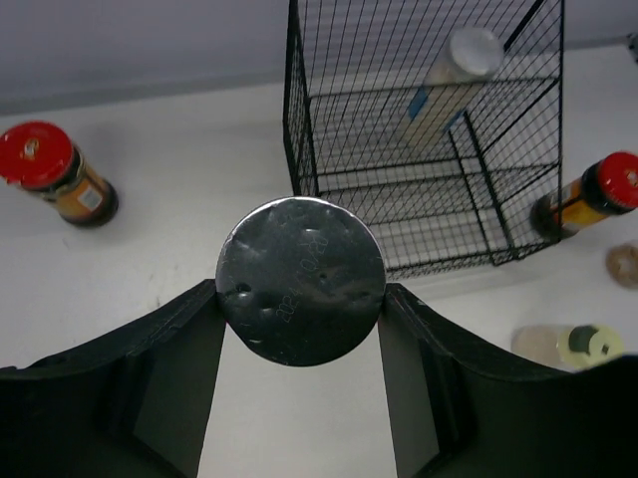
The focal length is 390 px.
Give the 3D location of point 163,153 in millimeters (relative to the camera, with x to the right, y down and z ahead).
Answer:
(-199, -121, 511)

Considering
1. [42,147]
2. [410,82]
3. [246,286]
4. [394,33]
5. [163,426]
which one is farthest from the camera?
[410,82]

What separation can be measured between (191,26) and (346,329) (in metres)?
0.484

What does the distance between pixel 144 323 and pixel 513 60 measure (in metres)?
0.718

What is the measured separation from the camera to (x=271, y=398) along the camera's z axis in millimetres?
435

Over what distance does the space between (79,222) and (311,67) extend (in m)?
0.378

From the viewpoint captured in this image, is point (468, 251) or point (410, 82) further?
point (410, 82)

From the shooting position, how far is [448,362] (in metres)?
0.075

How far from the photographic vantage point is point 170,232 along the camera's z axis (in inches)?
18.89

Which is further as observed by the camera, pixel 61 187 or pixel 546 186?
pixel 546 186

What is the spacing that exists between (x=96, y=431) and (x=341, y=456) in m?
0.422

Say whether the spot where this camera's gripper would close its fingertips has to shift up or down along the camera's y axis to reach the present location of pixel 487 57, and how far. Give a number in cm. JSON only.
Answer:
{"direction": "up", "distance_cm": 19.8}

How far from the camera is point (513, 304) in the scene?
0.500 m

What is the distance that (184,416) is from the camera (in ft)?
0.330

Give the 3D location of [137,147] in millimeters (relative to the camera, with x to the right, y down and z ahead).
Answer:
(-234, -128, 510)

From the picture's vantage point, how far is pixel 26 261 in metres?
0.451

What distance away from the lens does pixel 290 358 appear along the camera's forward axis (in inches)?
5.33

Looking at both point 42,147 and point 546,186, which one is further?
point 546,186

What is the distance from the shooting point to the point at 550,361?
0.421 m

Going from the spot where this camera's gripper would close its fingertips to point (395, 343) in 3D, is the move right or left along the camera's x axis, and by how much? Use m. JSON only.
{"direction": "right", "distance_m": 0.030}

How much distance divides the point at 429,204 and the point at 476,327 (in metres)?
0.170

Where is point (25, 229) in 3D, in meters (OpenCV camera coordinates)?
(-0.348, -0.019, 0.462)

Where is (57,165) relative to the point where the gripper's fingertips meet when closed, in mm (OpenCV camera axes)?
(-232, -90, 206)

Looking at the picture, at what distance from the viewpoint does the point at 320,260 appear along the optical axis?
0.131 m

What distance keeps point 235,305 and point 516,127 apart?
0.597m

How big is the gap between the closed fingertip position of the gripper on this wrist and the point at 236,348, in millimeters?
325

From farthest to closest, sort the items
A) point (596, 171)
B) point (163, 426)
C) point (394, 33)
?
point (394, 33) > point (596, 171) > point (163, 426)
